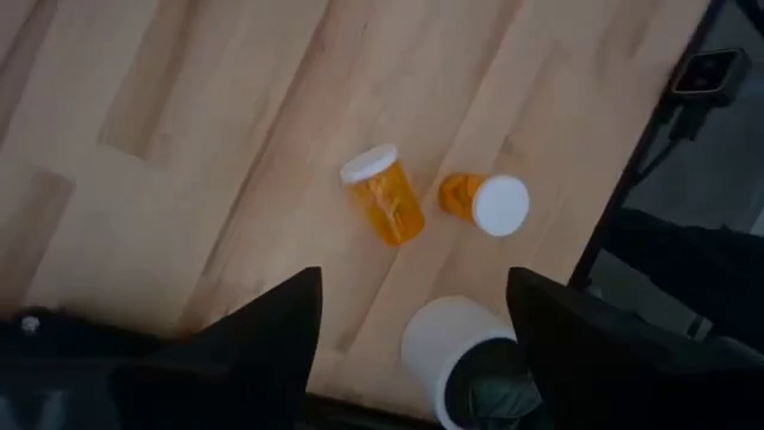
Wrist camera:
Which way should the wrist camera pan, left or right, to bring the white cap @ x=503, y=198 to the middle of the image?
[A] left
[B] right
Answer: B
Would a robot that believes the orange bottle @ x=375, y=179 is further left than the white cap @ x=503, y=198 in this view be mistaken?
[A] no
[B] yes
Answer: A
